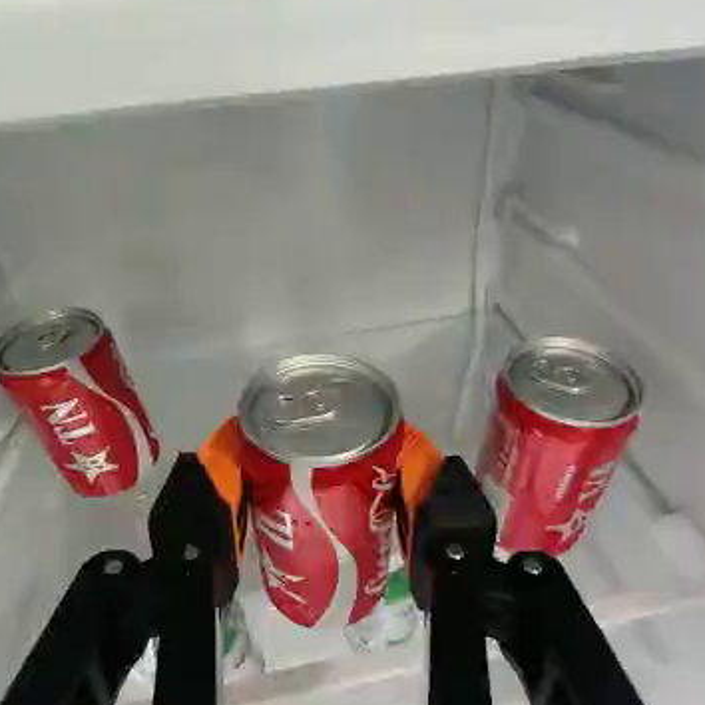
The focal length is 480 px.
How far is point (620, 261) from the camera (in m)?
0.262
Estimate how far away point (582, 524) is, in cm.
22.8
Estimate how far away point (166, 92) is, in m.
0.067
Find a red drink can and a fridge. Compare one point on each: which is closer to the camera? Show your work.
Red drink can: pixel (319, 417), depth ~ 15.7 cm
Fridge: pixel (449, 118), depth ~ 34.0 cm
Depths: 15.7 < 34.0
Closer to the camera: red drink can
